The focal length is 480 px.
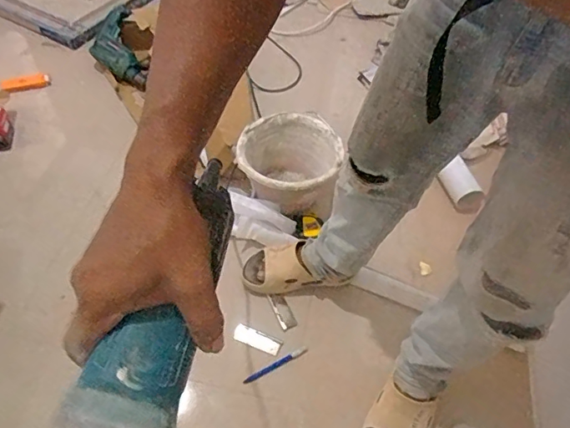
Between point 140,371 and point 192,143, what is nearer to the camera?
point 140,371

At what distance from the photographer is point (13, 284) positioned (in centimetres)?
123.2

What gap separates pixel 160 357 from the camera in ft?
0.962

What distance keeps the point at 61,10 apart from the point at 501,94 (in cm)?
156.0

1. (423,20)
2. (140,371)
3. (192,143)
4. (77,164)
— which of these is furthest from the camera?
(77,164)

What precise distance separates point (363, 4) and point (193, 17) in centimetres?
164.0

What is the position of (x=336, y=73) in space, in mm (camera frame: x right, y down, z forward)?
(184, -498, 1720)

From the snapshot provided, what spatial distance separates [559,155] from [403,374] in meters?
0.551

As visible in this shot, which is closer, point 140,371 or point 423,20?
point 140,371

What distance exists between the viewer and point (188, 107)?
1.051ft

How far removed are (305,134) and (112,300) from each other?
101.6cm

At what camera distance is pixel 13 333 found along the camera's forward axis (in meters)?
0.955

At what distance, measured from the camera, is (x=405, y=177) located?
74.2cm

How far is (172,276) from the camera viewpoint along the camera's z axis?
0.299 meters

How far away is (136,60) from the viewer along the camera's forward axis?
1445mm

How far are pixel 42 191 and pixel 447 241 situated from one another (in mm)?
1100

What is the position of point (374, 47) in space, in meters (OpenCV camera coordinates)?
(0.327, -0.610, 1.770)

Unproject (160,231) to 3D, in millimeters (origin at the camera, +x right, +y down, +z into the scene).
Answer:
(-76, 10, 295)

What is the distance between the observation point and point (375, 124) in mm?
690

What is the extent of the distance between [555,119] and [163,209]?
15.22 inches

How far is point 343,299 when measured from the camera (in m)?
1.073

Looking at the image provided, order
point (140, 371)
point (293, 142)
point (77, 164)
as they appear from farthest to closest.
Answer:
point (77, 164)
point (293, 142)
point (140, 371)

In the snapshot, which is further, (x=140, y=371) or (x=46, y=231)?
(x=46, y=231)
